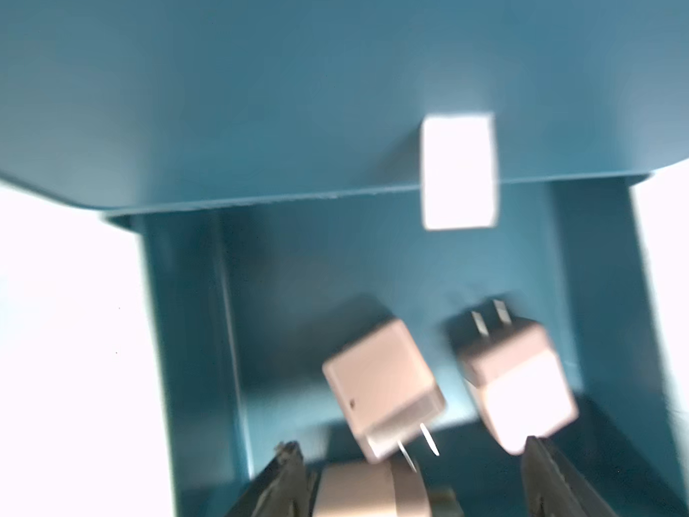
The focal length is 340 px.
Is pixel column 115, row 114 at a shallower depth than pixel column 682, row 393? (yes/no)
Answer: Yes.
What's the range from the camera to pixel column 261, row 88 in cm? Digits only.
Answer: 6.5
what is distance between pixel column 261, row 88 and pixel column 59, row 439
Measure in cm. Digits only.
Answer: 26.6
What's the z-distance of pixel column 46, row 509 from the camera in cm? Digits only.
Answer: 23.3
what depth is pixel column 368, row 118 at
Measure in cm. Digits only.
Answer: 7.0
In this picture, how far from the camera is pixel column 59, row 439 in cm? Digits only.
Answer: 23.8
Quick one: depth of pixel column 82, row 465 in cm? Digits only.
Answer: 23.5
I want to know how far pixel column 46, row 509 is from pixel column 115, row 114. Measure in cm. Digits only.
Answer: 26.4
